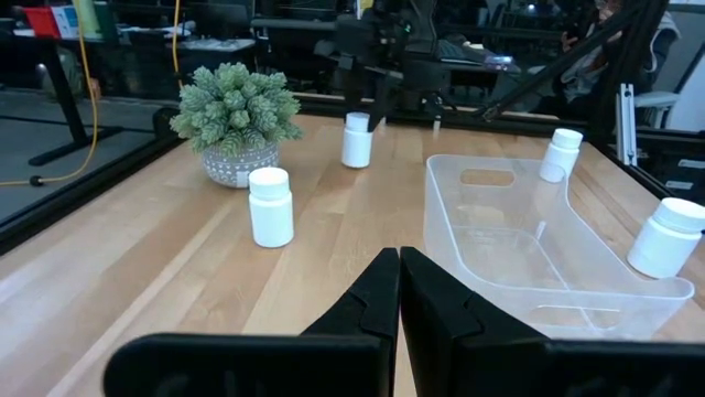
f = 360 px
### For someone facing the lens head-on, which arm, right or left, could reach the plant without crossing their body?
Right

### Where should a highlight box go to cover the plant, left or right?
Left

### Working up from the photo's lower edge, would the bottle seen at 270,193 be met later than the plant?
No

